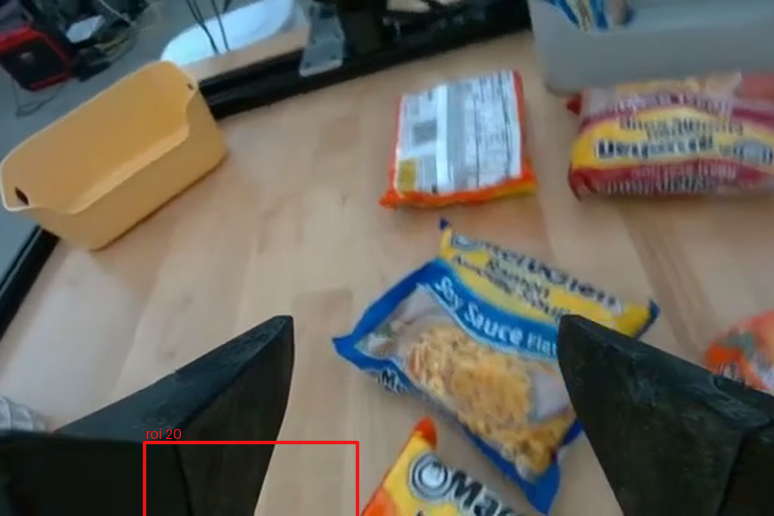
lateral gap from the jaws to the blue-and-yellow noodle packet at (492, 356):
0.038 m to the right
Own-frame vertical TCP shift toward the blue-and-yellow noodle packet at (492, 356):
Down
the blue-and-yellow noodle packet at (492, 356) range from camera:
0.220 m
